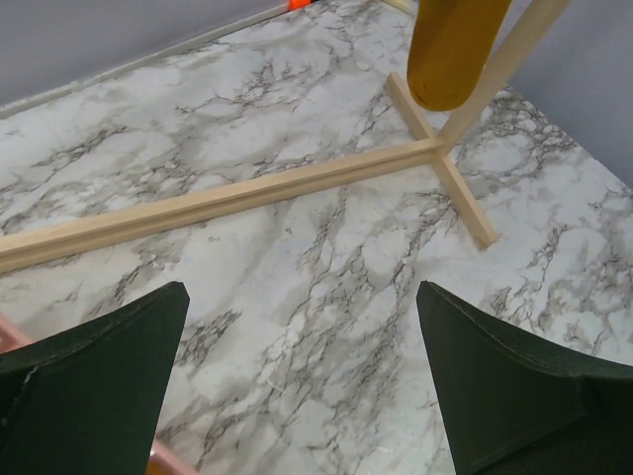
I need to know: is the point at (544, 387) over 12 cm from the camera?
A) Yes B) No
B) No

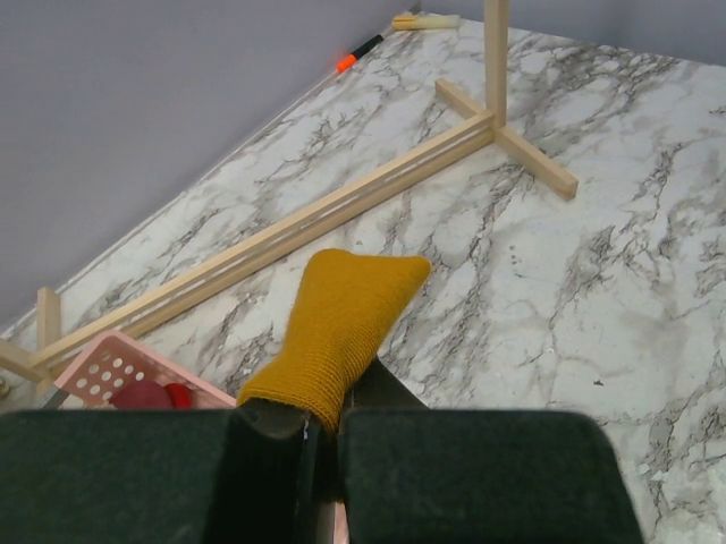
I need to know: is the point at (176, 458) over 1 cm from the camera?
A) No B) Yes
B) Yes

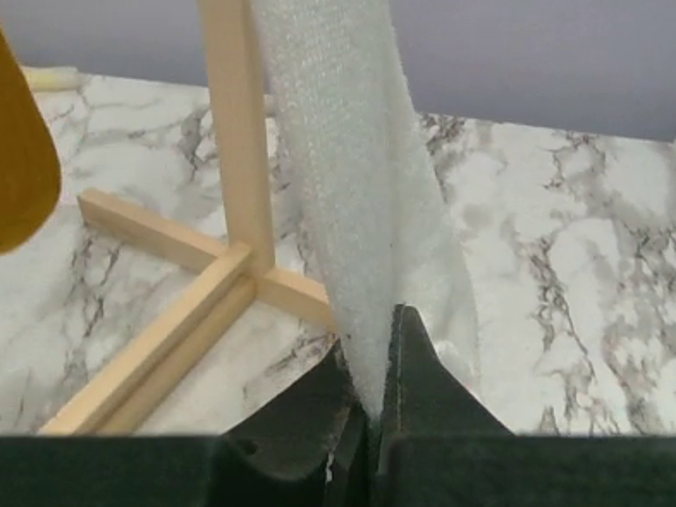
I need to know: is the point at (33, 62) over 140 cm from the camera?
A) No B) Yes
A) No

